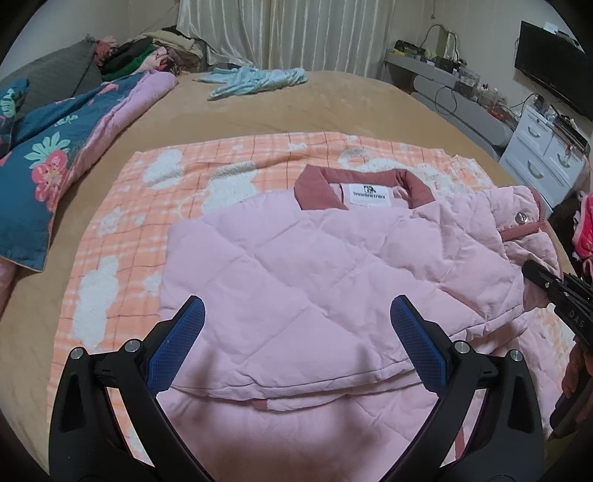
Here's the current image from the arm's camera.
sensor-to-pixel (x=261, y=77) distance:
78.9 cm
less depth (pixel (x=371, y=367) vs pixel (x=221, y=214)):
pixel (x=371, y=367)
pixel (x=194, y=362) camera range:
14.1 cm
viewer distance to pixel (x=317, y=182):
32.7 cm
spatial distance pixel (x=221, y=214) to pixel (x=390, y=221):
18.6 cm
